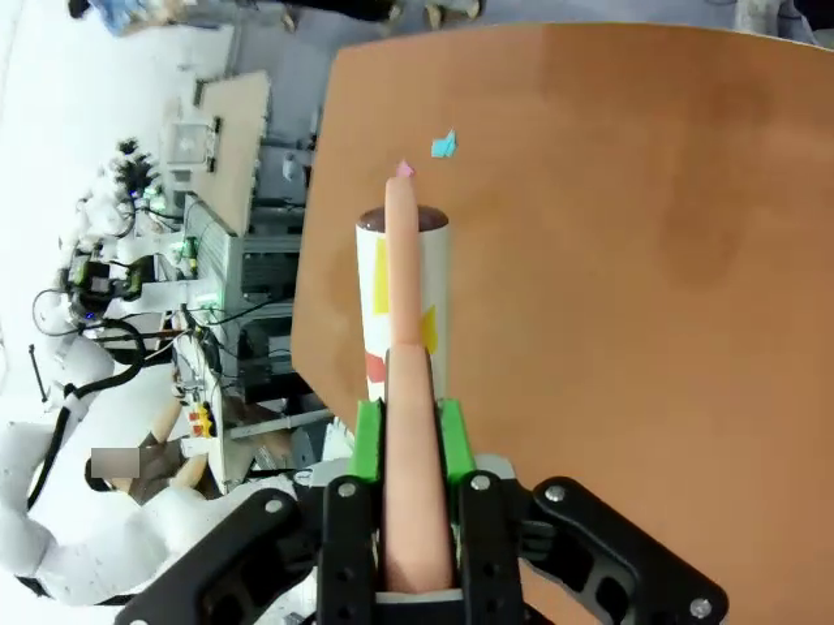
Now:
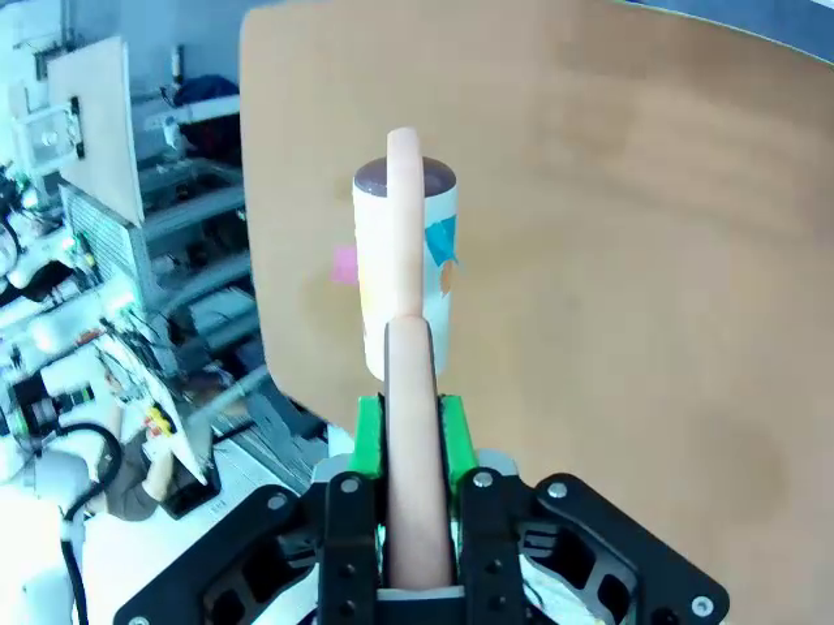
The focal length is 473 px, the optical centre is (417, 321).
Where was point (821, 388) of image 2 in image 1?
[711, 330]
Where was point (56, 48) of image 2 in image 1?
[216, 80]
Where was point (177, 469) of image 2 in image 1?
[206, 476]
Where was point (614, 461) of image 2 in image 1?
[519, 424]
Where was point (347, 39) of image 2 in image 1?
[389, 67]
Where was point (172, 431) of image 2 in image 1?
[212, 434]
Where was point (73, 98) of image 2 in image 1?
[217, 118]
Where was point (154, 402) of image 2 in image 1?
[205, 402]
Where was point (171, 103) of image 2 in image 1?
[301, 151]
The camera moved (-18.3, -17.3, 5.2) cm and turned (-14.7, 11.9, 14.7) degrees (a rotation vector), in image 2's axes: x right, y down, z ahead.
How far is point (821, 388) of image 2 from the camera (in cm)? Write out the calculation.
Match in image 1: (711, 330)
Lens distortion: too large to triangulate
Depth ≈ 27.1 cm
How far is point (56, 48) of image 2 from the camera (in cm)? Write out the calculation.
Match in image 1: (216, 80)
Lens distortion: too large to triangulate
Depth ≈ 304.3 cm
